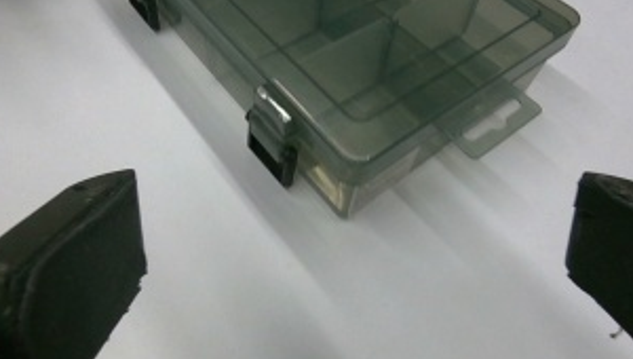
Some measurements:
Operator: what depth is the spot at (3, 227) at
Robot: 17.8cm
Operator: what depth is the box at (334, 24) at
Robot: 22.9cm
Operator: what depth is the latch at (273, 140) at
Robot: 17.3cm
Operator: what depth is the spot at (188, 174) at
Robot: 19.5cm
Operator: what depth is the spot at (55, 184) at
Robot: 18.9cm
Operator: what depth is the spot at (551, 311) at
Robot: 17.4cm
